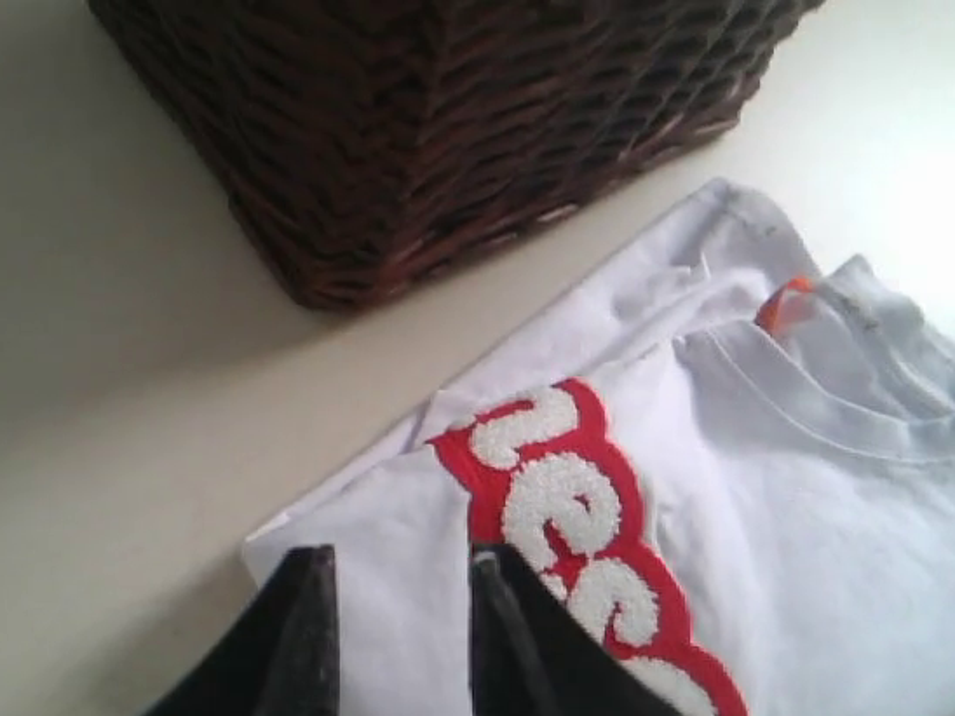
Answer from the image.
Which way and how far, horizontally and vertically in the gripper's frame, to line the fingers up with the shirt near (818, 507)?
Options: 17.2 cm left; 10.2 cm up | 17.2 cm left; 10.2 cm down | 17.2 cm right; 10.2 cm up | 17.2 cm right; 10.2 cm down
17.2 cm right; 10.2 cm down
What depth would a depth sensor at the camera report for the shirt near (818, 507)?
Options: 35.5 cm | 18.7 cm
35.5 cm
